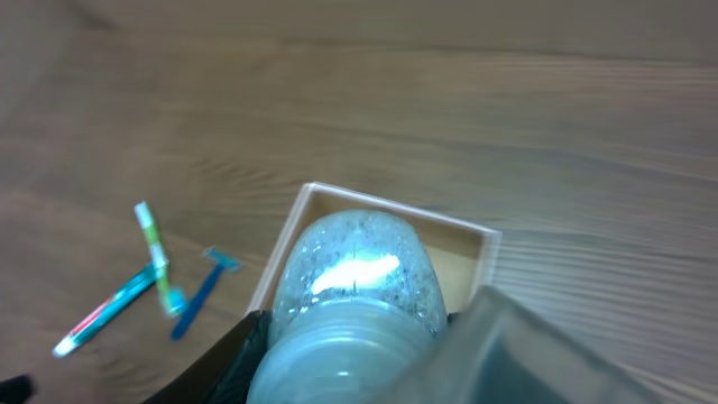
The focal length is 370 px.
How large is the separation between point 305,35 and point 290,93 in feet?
0.36

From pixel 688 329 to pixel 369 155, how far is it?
37.6 centimetres

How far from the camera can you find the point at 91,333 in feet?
1.54

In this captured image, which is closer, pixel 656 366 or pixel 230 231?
pixel 656 366

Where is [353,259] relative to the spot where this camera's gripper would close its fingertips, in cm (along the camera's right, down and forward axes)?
(0.0, -1.9, 0.1)

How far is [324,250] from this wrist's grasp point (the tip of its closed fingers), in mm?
24

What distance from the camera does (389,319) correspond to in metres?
0.08

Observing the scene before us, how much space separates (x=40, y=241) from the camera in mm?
556

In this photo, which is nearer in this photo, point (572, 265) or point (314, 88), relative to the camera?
point (572, 265)

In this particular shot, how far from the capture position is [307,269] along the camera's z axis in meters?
0.10

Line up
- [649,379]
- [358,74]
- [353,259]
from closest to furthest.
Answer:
[353,259] → [649,379] → [358,74]

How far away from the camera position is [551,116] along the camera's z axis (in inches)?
17.98

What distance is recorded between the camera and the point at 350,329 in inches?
3.06

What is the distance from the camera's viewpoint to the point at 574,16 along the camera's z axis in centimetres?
43.4

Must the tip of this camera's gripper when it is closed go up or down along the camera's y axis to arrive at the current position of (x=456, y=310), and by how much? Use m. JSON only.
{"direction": "down", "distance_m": 0.083}

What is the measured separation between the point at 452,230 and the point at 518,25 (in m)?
0.31

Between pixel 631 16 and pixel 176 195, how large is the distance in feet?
2.06

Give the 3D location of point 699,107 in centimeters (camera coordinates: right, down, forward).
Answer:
(39.9, -10.8, 42.0)

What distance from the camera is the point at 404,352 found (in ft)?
0.25

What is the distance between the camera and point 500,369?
0.06 m

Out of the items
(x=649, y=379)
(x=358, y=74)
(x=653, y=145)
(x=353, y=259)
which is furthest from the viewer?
(x=358, y=74)

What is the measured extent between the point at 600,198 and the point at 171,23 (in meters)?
0.75

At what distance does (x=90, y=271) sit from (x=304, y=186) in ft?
1.09

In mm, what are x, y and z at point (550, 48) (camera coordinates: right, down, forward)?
(261, -204, 485)

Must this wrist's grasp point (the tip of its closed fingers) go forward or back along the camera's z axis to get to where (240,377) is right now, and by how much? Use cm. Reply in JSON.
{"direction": "back", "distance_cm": 2.3}

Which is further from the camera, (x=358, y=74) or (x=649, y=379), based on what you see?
(x=358, y=74)

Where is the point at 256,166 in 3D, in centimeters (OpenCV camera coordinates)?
(-14.3, -4.9, 52.5)
